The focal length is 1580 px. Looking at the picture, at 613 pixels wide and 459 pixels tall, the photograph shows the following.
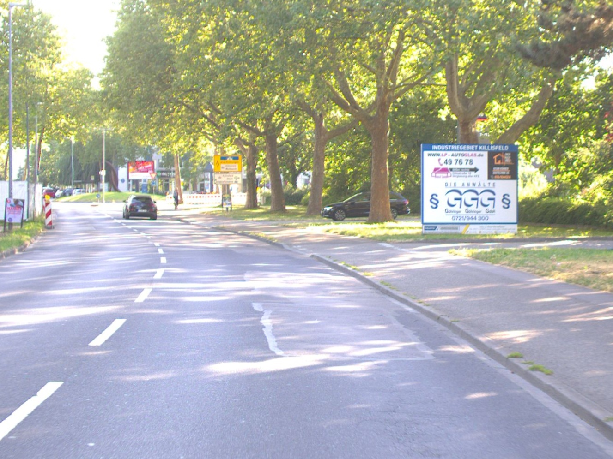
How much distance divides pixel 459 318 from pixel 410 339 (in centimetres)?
261

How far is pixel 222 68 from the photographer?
68.9 m

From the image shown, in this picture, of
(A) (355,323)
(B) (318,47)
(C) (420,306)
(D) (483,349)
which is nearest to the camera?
(D) (483,349)

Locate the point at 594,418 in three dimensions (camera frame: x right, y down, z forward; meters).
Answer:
(2.02, 1.32, 11.06)

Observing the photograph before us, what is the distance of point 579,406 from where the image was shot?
11621mm

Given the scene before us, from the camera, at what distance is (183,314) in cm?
1958

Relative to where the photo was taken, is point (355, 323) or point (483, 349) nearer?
point (483, 349)

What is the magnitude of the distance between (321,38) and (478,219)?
26.1 feet

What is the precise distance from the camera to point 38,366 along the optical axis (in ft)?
45.5

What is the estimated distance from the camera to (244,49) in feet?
236

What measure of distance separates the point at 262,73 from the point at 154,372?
50460 mm

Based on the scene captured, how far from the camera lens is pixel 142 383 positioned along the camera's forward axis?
12.6m

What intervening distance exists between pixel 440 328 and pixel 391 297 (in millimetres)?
6070

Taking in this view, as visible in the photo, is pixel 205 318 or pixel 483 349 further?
pixel 205 318

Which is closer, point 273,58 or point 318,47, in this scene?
point 318,47

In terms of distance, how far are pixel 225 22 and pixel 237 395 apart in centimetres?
5580

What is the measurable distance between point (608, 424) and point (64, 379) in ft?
14.8

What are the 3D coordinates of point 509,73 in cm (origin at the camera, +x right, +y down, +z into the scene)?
(613, -469, 4755)

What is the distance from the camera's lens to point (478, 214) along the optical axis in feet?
163

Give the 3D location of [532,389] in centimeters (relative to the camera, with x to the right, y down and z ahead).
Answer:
(184, 130, 1287)

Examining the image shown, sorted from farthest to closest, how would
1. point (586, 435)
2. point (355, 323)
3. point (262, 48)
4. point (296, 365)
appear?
point (262, 48) → point (355, 323) → point (296, 365) → point (586, 435)

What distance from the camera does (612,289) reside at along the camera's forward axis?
23843 mm

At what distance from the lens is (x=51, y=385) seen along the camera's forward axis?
40.5 ft
